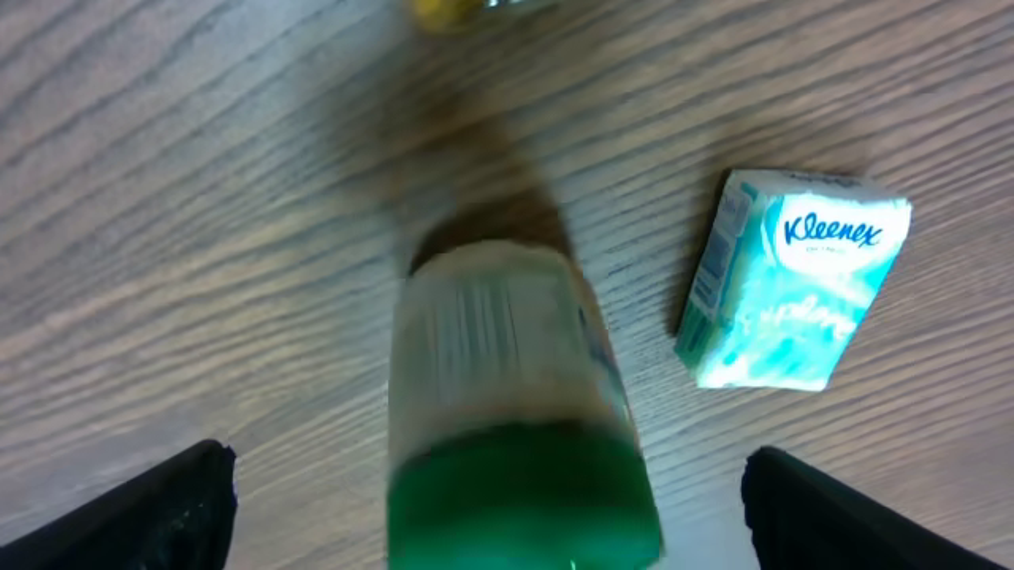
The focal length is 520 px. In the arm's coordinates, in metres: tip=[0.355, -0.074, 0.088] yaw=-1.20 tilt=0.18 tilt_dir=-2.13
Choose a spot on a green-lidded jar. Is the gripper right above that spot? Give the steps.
Green-lidded jar: at (518, 491)
Going straight down, the gripper lands at: (483, 321)
Error right in the image ≈ 0.004 m
Error up in the image ≈ -0.010 m
Image right, in the arm's axes = (cos(yaw), sin(yaw)) = (cos(-1.20), sin(-1.20)) = (0.362, -0.932)
Image up, in the arm's axes = (-sin(yaw), cos(yaw)) = (0.932, 0.362)
Move = error right × image right + error up × image up = 0.004 × (0.362, -0.932) + (-0.010) × (0.932, 0.362) = (-0.008, -0.007) m
Goal = tip + move = (0.355, -0.074) + (-0.008, -0.007) = (0.347, -0.081) m
Distance to move = √((-0.008)² + (-0.007)²) = 0.011 m
Lined up (within 0.02 m)? 0.011 < 0.02, so yes
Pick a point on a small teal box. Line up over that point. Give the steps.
Small teal box: at (811, 228)
Going straight down, the gripper lands at: (483, 321)
Error right in the image ≈ 0.099 m
Error up in the image ≈ 0.012 m
Image right, in the arm's axes = (cos(yaw), sin(yaw)) = (cos(-1.20), sin(-1.20)) = (0.362, -0.932)
Image up, in the arm's axes = (-sin(yaw), cos(yaw)) = (0.932, 0.362)
Move = error right × image right + error up × image up = 0.099 × (0.362, -0.932) + 0.012 × (0.932, 0.362) = (0.047, -0.088) m
Goal = tip + move = (0.355, -0.074) + (0.047, -0.088) = (0.402, -0.162) m
Distance to move = √(0.047² + (-0.088)²) = 0.100 m
Lined up to begin with (within 0.02 m)? 0.100 ≥ 0.02, so no
